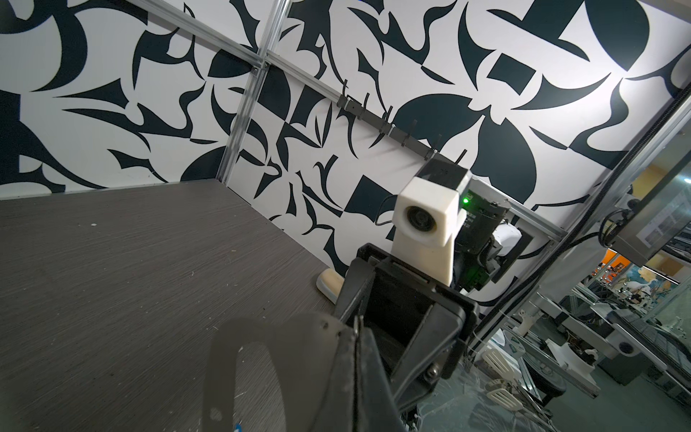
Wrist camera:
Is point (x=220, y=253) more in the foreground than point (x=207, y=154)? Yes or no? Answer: yes
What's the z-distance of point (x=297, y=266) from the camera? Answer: Looks like 0.707 metres.
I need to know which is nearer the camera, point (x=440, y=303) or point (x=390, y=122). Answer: Looks like point (x=440, y=303).
